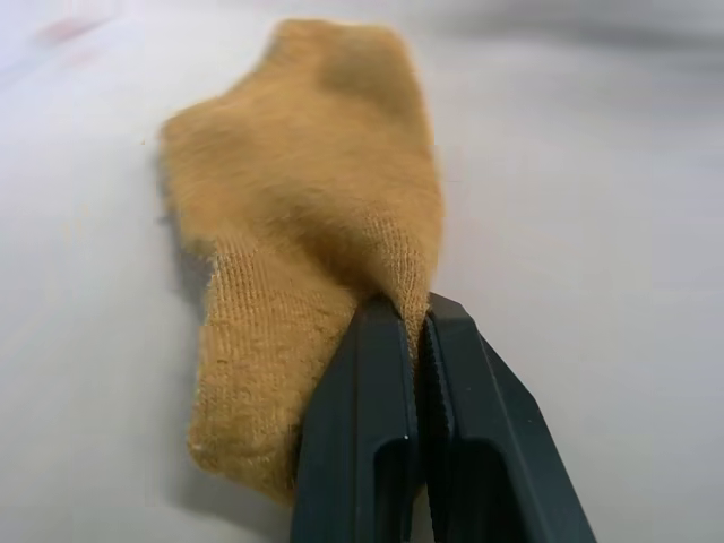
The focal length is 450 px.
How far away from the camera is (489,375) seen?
0.066 metres

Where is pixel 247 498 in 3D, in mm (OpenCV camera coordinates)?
(-18, 36, 71)

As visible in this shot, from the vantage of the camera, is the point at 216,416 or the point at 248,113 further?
the point at 248,113

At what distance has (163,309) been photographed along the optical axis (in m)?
0.101

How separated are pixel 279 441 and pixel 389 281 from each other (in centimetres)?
3.5

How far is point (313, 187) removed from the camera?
0.115 m

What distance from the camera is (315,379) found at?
7.8 cm

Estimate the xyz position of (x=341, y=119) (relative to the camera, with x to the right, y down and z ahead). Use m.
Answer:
(-0.007, -0.049, 0.142)

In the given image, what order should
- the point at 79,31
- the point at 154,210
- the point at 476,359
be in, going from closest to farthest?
the point at 476,359, the point at 154,210, the point at 79,31

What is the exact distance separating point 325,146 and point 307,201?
0.093ft

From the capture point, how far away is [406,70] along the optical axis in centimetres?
14.6

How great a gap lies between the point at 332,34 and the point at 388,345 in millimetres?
143

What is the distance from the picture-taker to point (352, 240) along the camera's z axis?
97mm

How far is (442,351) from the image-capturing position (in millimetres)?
69

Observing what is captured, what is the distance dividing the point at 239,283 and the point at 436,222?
0.045 metres

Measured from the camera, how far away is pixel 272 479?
0.070 m

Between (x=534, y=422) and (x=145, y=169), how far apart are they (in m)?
0.143

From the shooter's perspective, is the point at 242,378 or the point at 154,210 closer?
the point at 242,378

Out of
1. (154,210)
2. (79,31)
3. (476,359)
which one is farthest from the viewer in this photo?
(79,31)

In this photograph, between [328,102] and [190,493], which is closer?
[190,493]

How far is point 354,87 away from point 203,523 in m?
0.131

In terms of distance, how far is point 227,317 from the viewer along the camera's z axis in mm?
86

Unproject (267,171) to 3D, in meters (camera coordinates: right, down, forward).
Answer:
(-0.026, -0.029, 0.125)
